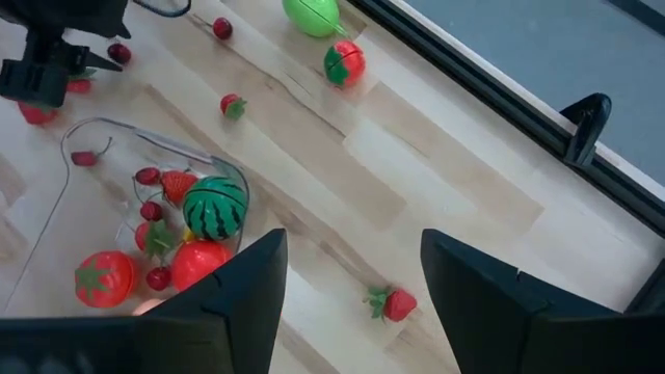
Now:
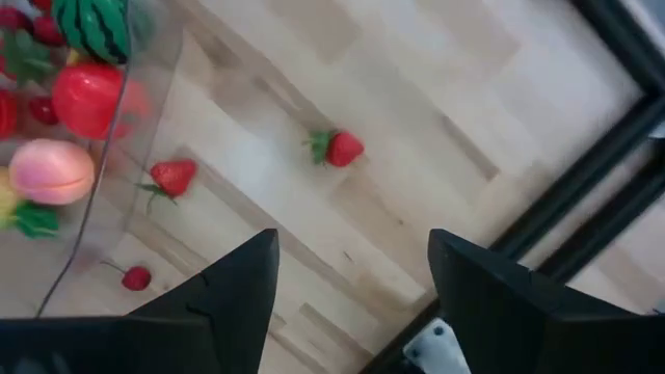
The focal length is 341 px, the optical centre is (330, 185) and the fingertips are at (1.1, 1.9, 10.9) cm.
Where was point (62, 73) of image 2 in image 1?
[183, 249]
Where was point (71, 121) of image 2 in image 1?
[182, 287]
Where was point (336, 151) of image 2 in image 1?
[393, 306]
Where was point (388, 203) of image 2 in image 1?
[439, 352]
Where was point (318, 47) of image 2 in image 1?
[372, 218]
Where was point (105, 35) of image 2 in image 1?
[218, 223]
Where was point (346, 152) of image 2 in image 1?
[402, 307]
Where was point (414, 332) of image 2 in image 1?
out of view
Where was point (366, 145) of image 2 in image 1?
[419, 299]
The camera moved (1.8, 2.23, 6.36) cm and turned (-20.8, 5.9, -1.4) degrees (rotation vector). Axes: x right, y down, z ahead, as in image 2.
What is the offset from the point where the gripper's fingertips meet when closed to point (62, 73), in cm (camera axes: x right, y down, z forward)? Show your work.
Same point in image 1: (183, 249)
Lens distortion: small
Without the rotation = (183, 249) rotated by (20.8, -5.9, 1.4) degrees = (139, 120)
Parallax in x = 139 - 62 = 77 px
Pixels from centre = 139 - 330 = -191 px
Depth = (focal length · move right - pixels from centre · move ahead) / parallax = (341 · 1.8 - (-191) · 6.36) / 77 = (613.8 - (-1214.76)) / 77 = 1828.56 / 77 = 23.7 cm
Right of the camera ≈ -18.9 cm
Down from the camera ≈ -7.9 cm
Offset = (right, down, depth) - fingertips = (-18.9, -7.9, 23.7) - (1.1, 1.9, 10.9) = (-20.0, -9.8, 12.8) cm
Between the fingers? no
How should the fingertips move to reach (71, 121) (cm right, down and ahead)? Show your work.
Same point in image 1: (182, 287)
Lens distortion: small
Without the rotation = (182, 287) rotated by (20.8, -5.9, 1.4) degrees = (144, 158)
Parallax in x = 144 - 71 = 73 px
Pixels from centre = 144 - 330 = -186 px
Depth = (focal length · move right - pixels from centre · move ahead) / parallax = (341 · 1.8 - (-186) · 6.36) / 73 = (613.8 - (-1182.96)) / 73 = 1796.76 / 73 = 24.6 cm
Right of the camera ≈ -19.0 cm
Down from the camera ≈ -4.7 cm
Offset = (right, down, depth) - fingertips = (-19.0, -4.7, 24.6) - (1.1, 1.9, 10.9) = (-20.1, -6.6, 13.7) cm
Between the fingers? no
